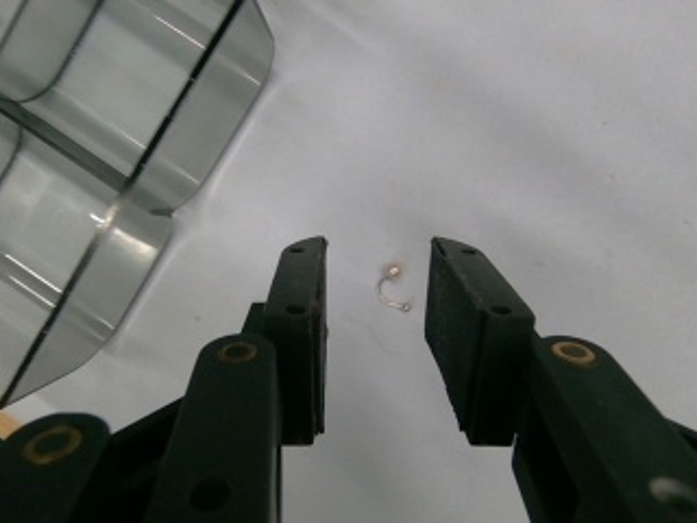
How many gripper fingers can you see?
Two
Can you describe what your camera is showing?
A small curved piece of metal with a ball at its end lies on a white surface between two black gripper fingers, with a clear divided container at the upper left.
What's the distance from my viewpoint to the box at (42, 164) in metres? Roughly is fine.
0.16 meters
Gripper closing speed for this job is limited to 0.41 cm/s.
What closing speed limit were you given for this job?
0.41 cm/s
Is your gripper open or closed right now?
Open
